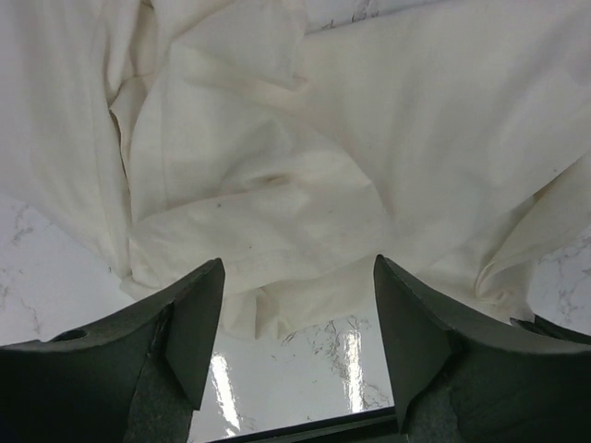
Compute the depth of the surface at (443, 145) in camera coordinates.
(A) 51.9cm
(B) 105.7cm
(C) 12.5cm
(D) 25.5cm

D

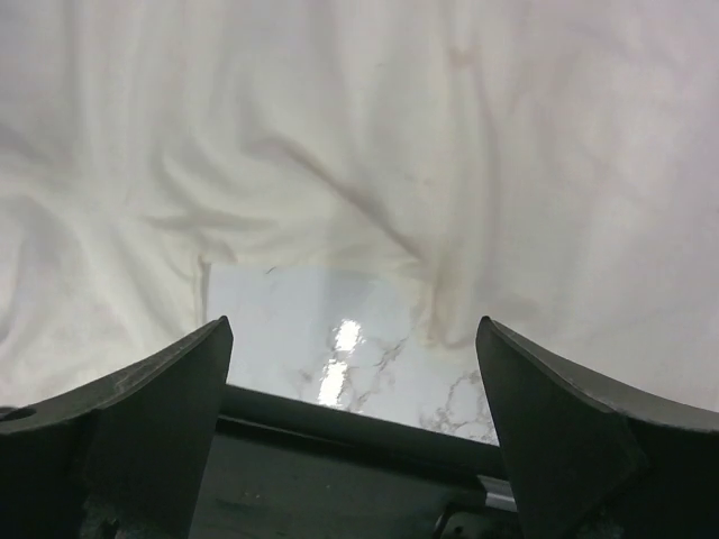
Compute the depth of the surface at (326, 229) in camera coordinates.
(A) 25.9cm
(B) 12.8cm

A

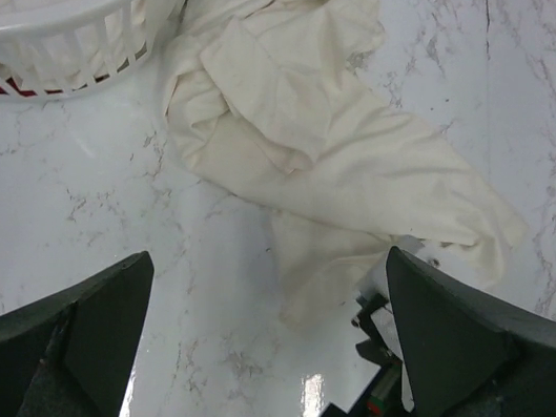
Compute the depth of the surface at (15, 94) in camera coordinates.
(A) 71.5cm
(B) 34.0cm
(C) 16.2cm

B

